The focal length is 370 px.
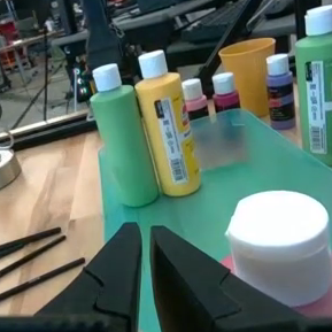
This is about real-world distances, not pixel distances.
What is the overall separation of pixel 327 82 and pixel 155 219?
225 mm

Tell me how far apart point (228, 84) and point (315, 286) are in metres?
0.477

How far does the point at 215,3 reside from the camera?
1330 millimetres

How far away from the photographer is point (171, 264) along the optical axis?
8.1 centimetres

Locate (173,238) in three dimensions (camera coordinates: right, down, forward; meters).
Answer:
(0.001, 0.018, 0.095)

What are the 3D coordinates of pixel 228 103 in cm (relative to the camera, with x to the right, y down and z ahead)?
(9.1, -9.1, 57.2)

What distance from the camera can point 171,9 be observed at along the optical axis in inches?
47.82

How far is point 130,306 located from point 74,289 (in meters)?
0.011

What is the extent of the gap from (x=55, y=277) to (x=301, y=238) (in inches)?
12.97

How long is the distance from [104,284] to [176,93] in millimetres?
348

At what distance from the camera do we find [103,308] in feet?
0.193

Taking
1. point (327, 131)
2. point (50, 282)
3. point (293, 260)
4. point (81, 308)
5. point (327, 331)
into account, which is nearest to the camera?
point (327, 331)

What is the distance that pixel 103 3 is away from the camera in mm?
651

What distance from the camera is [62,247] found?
0.418 m

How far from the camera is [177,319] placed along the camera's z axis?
0.078m

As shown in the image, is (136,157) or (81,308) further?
(136,157)

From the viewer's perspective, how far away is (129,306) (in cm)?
6.2

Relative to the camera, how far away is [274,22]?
100.7cm

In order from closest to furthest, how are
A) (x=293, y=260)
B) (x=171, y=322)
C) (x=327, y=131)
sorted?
(x=171, y=322) → (x=293, y=260) → (x=327, y=131)

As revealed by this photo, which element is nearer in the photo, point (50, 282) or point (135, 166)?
point (50, 282)

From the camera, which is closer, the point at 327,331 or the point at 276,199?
the point at 327,331

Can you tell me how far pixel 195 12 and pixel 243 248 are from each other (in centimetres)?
128.4

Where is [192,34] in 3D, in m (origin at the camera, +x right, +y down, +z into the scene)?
(0.069, -0.361, 1.057)
